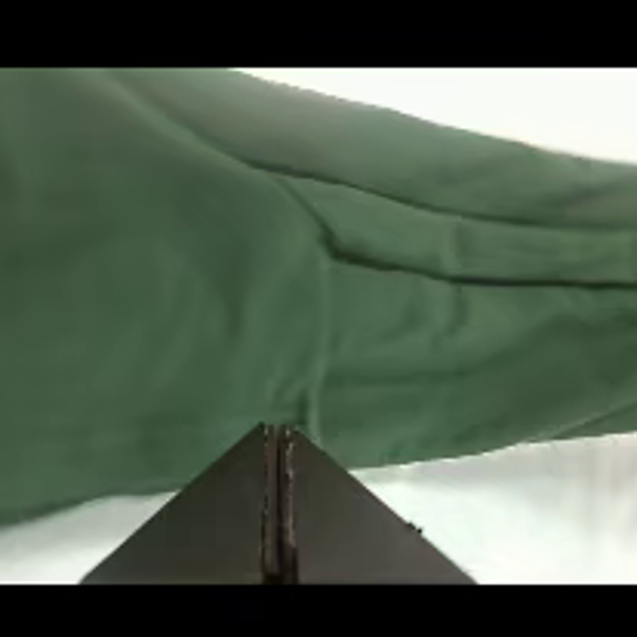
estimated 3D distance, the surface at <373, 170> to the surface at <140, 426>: 16.8 cm
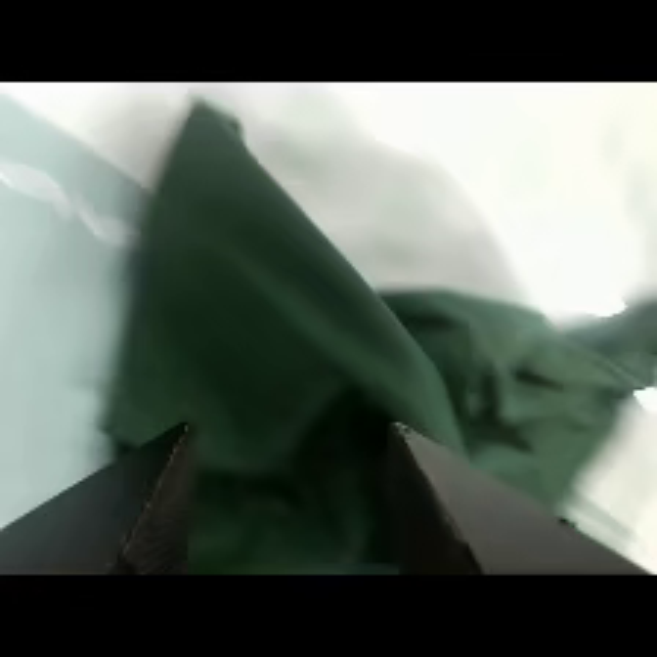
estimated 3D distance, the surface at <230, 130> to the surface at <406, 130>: 10.6 cm
